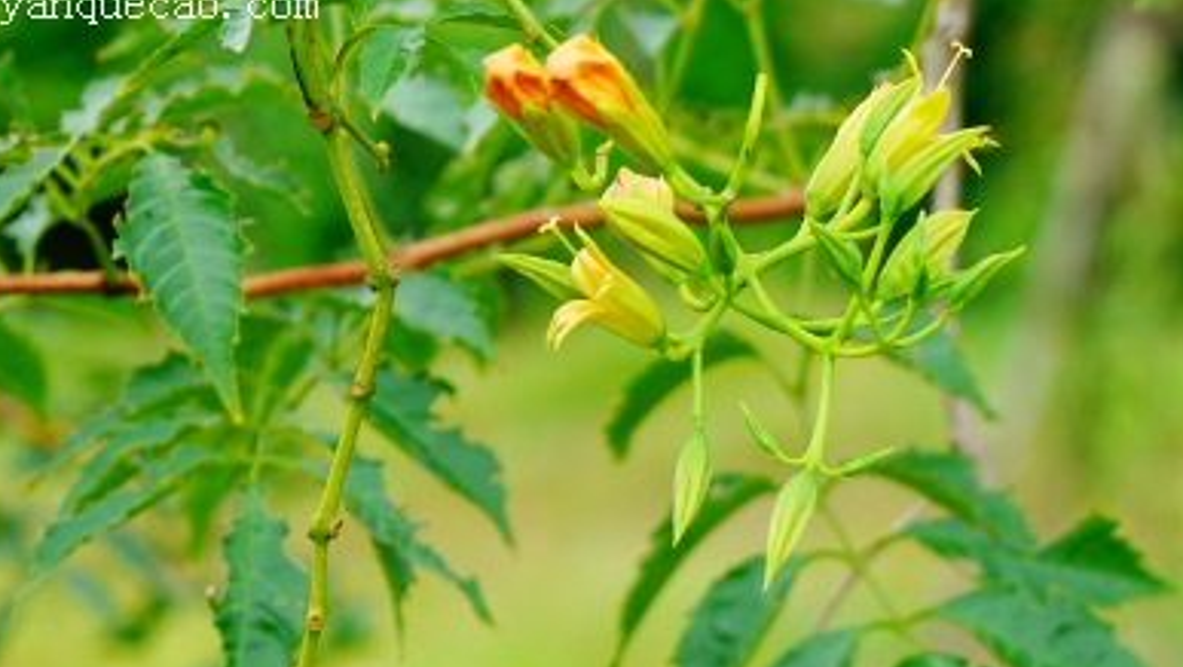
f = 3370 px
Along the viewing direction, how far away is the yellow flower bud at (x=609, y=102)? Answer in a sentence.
Seen from the camera, the yellow flower bud at (x=609, y=102) lies at a depth of 65.6 centimetres.
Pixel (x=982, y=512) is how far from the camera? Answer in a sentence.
Pixel (x=982, y=512) lies at roughly 87.4 centimetres from the camera.
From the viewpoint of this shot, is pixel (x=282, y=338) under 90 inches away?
yes
